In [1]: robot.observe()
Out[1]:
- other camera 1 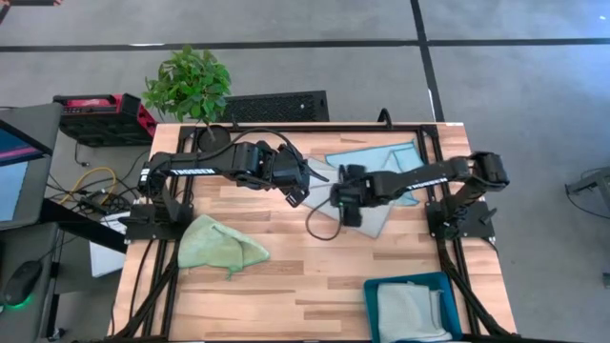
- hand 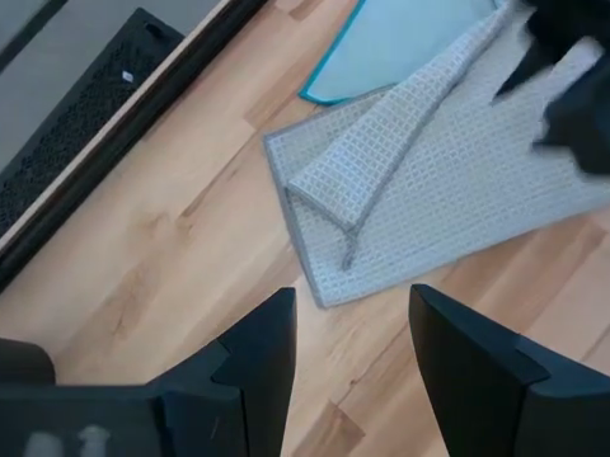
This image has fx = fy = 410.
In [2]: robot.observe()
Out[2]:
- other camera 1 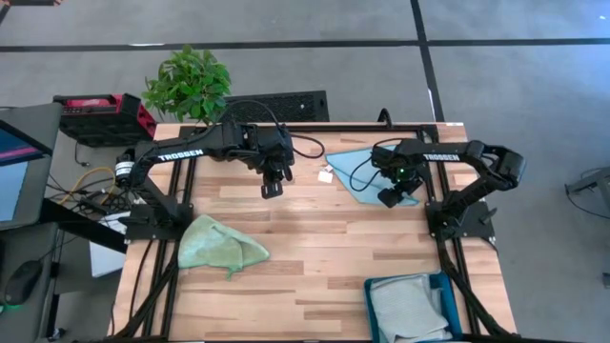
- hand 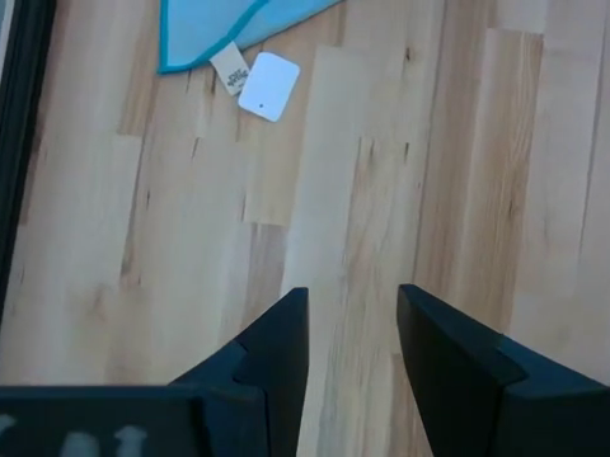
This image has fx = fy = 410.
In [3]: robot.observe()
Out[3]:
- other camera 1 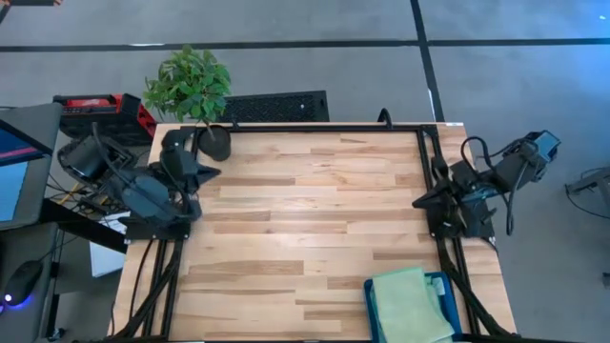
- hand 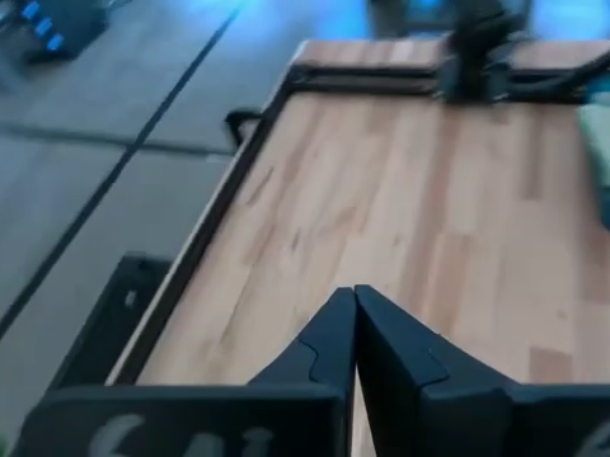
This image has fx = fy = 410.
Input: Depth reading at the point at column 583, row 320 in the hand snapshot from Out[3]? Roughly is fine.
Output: 49 cm
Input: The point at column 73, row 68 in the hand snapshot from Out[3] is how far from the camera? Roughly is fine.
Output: 305 cm
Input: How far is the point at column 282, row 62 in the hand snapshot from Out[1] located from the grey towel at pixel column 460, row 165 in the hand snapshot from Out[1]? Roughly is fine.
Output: 21 cm
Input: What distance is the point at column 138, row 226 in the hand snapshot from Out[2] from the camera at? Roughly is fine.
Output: 33 cm
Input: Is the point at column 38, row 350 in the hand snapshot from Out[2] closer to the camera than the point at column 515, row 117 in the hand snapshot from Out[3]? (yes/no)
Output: Yes
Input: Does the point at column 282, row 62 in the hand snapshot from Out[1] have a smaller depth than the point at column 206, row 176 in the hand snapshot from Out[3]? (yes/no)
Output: Yes
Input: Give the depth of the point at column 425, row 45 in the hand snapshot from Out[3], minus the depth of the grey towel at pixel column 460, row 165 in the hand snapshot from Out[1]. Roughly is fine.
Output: 51 cm
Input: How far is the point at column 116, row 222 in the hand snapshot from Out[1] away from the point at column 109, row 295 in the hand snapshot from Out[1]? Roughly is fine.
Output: 7 cm
